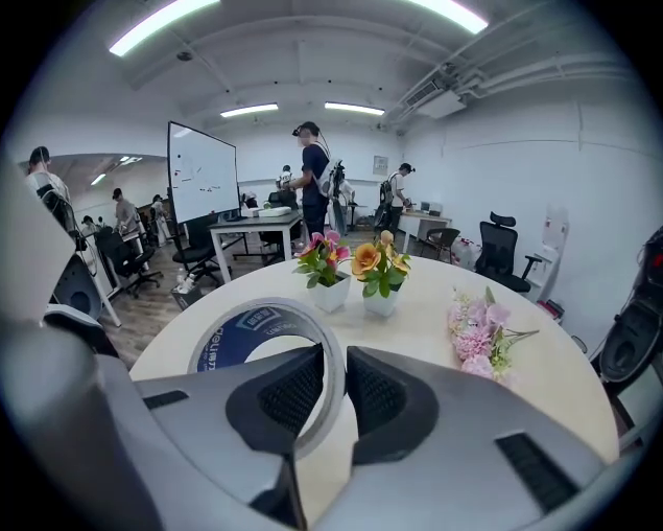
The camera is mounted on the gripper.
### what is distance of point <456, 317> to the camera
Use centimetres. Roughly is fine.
24 cm.

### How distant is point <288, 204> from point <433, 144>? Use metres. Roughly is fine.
3.54 m.

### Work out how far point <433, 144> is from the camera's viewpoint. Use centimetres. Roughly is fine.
274 cm.

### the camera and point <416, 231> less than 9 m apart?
Yes.

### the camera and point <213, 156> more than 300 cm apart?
No.

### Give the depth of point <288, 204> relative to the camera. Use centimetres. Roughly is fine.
241 cm.

